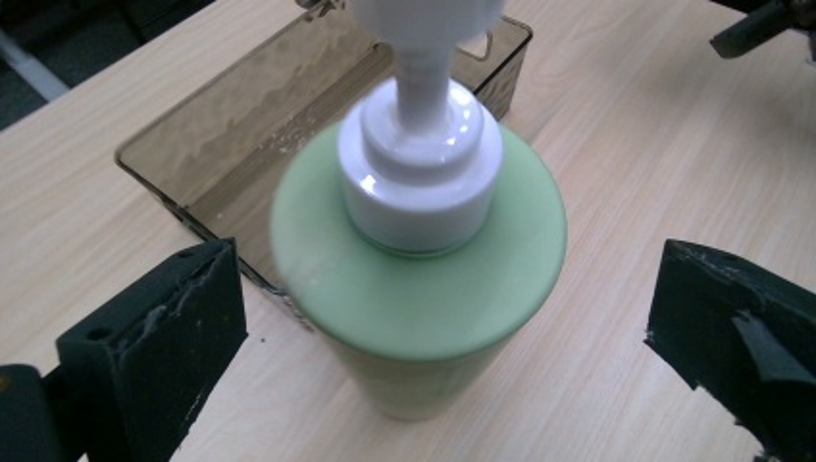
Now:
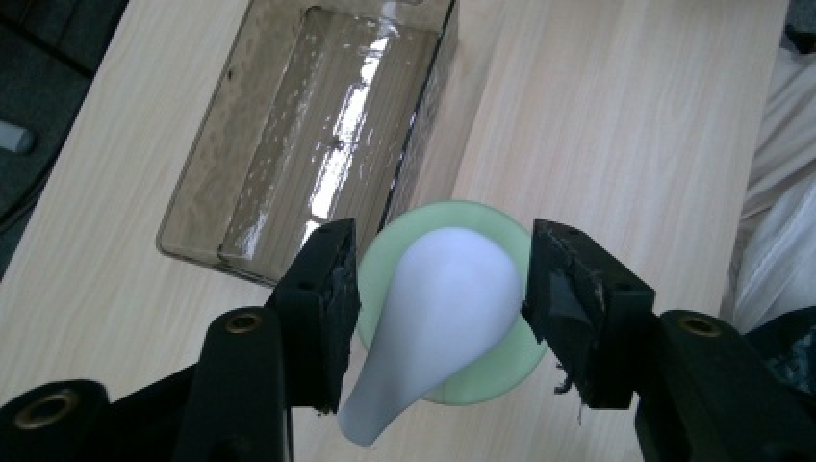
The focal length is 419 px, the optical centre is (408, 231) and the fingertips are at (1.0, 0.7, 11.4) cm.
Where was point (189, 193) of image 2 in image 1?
[184, 125]
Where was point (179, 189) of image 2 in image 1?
[175, 113]
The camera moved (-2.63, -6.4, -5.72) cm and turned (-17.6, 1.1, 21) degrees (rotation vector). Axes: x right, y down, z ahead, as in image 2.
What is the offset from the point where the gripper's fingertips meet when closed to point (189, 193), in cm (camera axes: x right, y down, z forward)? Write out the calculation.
Match in image 1: (184, 125)
Lens distortion: small
With the camera's turn undone = (184, 125) rotated by (17.6, -1.1, -21) degrees = (99, 79)
Parallax in y = 79 - 193 = -114 px
Pixels from centre = 79 - 231 = -152 px
Depth = (focal length * move down - pixels from centre * move ahead) / parallax = (419 * (-6.4) - (-152) * (-5.72)) / (-114) = (-2681.6 - 869.44) / (-114) = -3551.04 / (-114) = 31.1 cm
Right of the camera = (x - centre x) * depth / focal length = (189 - 408) * 31.1 / 419 = -16.3 cm
Down from the camera = (y - centre y) * depth / focal length = (193 - 231) * 31.1 / 419 = -2.8 cm
From the fingertips = (right, down, depth) - fingertips = (-16.3, -2.8, 31.1) - (1.0, 0.7, 11.4) = (-17.3, -3.5, 19.7) cm
Is that point where the fingertips would close? no
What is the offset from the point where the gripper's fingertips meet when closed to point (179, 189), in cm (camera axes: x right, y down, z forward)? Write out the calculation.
Match in image 1: (175, 113)
Lens distortion: small
With the camera's turn undone = (175, 113) rotated by (17.6, -1.1, -21) degrees = (82, 69)
Parallax in y = 69 - 189 = -120 px
Pixels from centre = 69 - 231 = -162 px
Depth = (focal length * move down - pixels from centre * move ahead) / parallax = (419 * (-6.4) - (-162) * (-5.72)) / (-120) = (-2681.6 - 926.64) / (-120) = -3608.24 / (-120) = 30.1 cm
Right of the camera = (x - centre x) * depth / focal length = (179 - 408) * 30.1 / 419 = -16.5 cm
Down from the camera = (y - centre y) * depth / focal length = (189 - 231) * 30.1 / 419 = -3.0 cm
From the fingertips = (right, down, depth) - fingertips = (-16.5, -3.0, 30.1) - (1.0, 0.7, 11.4) = (-17.5, -3.7, 18.7) cm
Is that point where the fingertips would close? no
